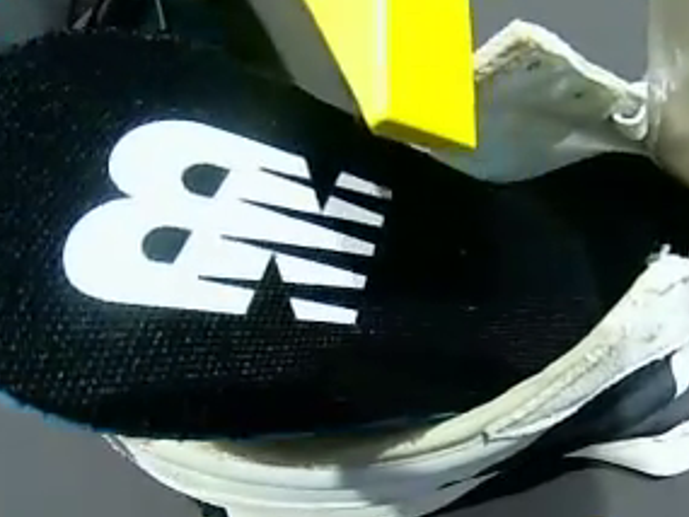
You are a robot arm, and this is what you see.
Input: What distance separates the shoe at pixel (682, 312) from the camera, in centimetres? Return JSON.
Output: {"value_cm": 8.2}
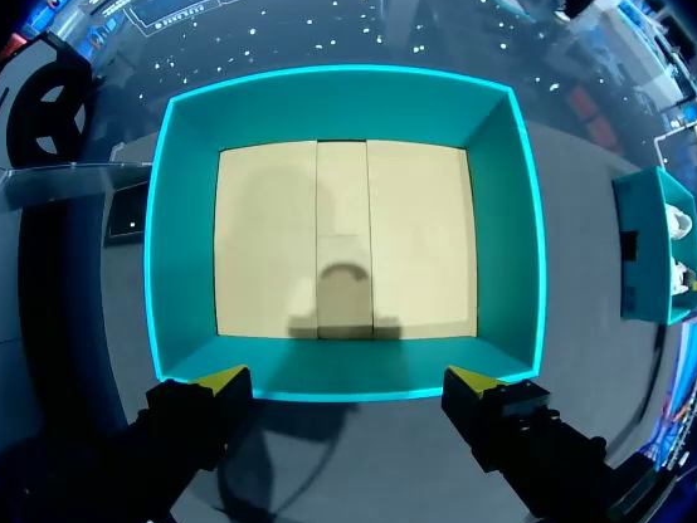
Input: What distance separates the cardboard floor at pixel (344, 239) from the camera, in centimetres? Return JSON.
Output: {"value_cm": 33.1}
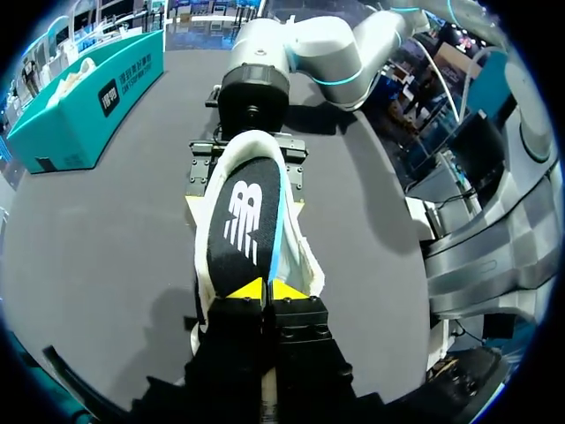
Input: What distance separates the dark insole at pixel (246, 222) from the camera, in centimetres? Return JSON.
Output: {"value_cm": 12.5}
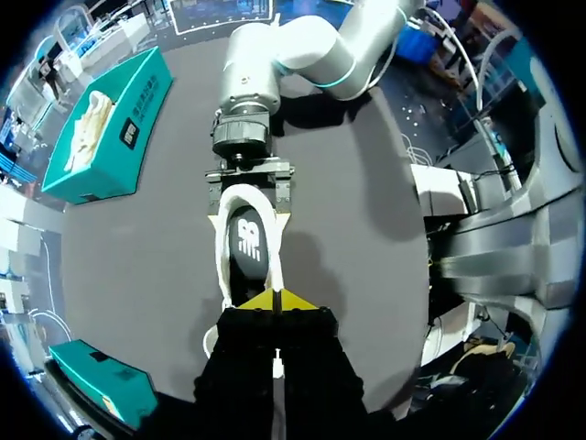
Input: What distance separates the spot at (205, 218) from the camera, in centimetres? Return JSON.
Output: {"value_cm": 31.9}
